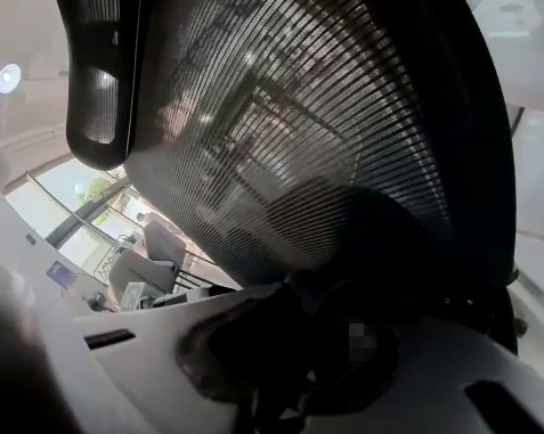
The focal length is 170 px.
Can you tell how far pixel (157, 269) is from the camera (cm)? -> 121.4
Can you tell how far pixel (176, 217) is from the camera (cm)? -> 31.0
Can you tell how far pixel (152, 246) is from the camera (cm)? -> 130.1
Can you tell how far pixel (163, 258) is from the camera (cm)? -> 134.1
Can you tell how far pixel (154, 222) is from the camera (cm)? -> 148.0
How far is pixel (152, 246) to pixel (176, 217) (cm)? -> 130.6
